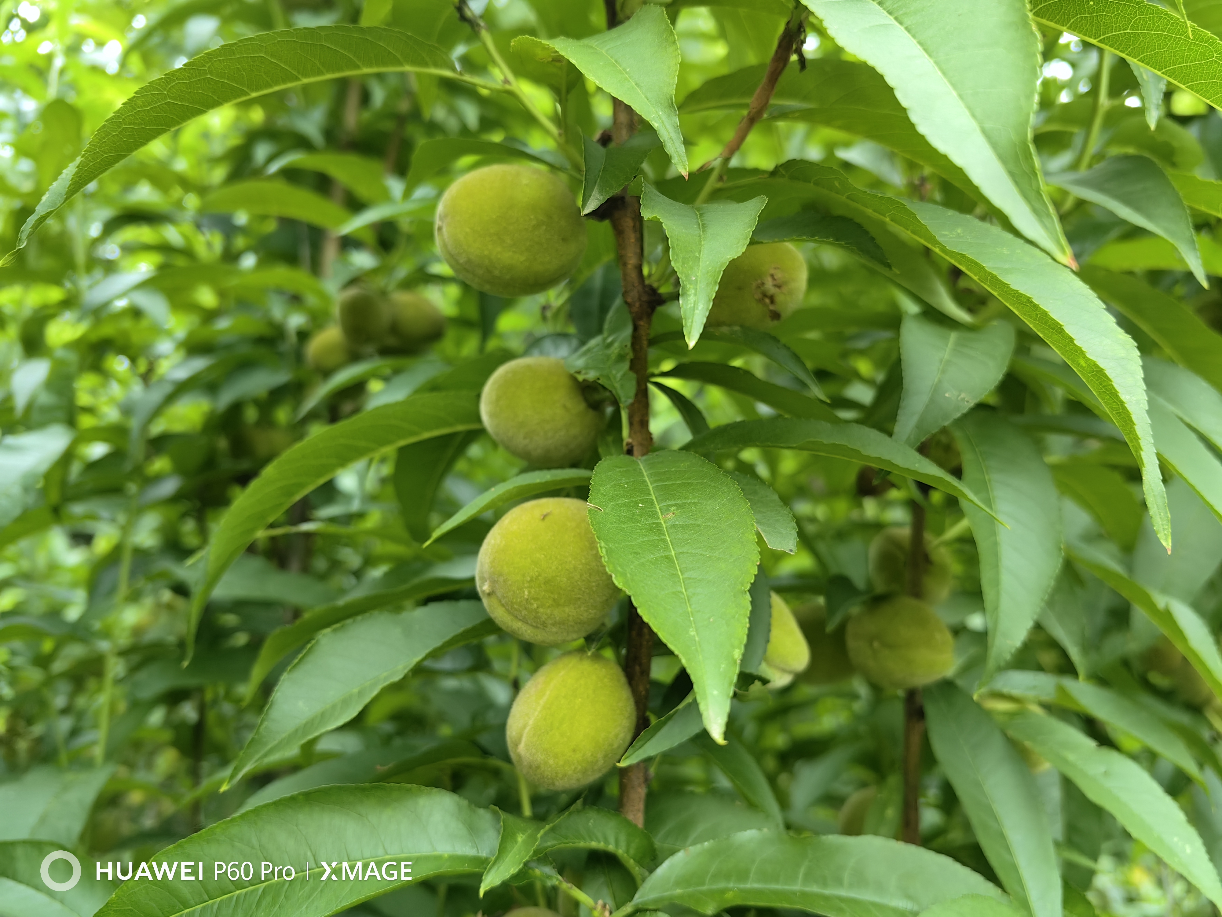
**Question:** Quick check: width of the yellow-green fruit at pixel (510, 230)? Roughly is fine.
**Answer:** 42 mm

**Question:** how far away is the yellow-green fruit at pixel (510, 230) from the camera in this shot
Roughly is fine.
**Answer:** 344 mm

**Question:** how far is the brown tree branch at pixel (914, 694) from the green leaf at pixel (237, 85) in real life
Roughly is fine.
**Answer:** 294 mm

